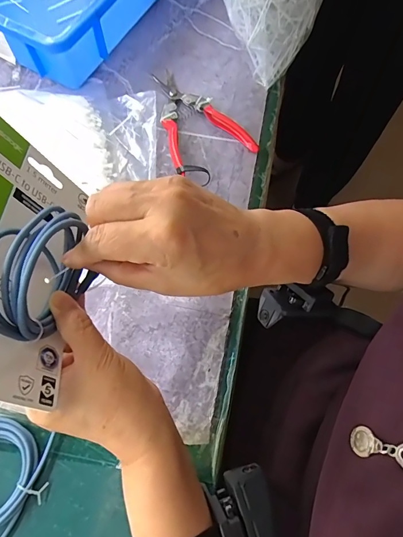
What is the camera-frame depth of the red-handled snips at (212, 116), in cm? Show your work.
Edges: (151, 76), (257, 151)
Real size across the view ~ 15.4 cm
Size in the image = sqrt((257 - 151)**2 + (151 - 76)**2) = 130 px
Focal length ~ 360 px
Depth = focal length * real size / size in the image = 360 * 15.4 / 130 = 42.6 cm
